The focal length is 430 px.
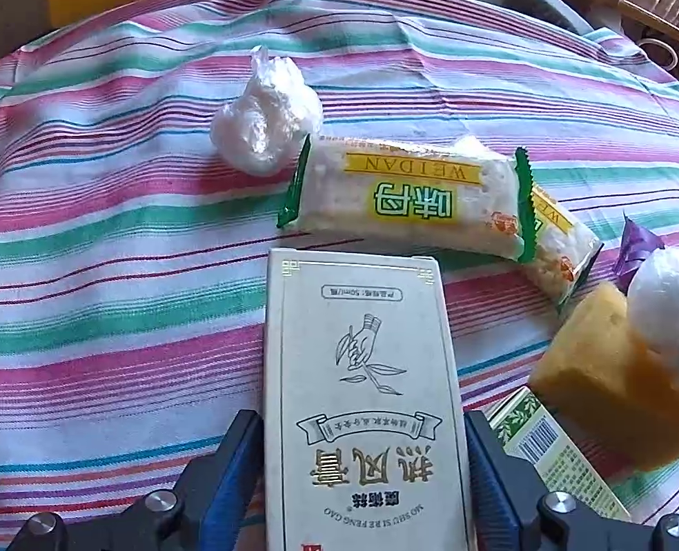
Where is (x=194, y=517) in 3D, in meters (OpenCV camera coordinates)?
(-0.029, 0.046, 0.069)

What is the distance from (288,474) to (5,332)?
136 mm

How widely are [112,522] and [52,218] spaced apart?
154mm

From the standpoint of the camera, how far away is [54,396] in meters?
0.129

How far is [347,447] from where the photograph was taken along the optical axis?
9.6 cm

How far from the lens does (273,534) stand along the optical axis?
83 millimetres

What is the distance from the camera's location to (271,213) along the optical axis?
0.189 m

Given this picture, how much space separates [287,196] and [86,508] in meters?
0.150

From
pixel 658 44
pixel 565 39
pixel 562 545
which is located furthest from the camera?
pixel 658 44

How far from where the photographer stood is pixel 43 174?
176 millimetres

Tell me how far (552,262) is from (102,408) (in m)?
0.198

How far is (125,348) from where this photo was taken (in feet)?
0.475

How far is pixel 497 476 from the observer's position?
0.270 ft

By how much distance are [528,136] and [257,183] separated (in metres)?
0.184

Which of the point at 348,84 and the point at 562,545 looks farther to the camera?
the point at 348,84

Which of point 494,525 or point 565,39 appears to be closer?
point 494,525

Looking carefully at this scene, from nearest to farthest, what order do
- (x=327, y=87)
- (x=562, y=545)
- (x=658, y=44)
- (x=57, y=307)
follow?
(x=562, y=545) → (x=57, y=307) → (x=327, y=87) → (x=658, y=44)

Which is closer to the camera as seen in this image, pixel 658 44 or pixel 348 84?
pixel 348 84

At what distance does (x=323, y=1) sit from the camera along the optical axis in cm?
28.4

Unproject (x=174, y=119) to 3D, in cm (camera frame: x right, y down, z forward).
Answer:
(-8.7, -8.4, 20.3)

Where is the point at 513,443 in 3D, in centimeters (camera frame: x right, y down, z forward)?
(5.6, 5.3, 12.0)

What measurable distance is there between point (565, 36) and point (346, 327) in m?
0.475

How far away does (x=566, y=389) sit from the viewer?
14.0 cm
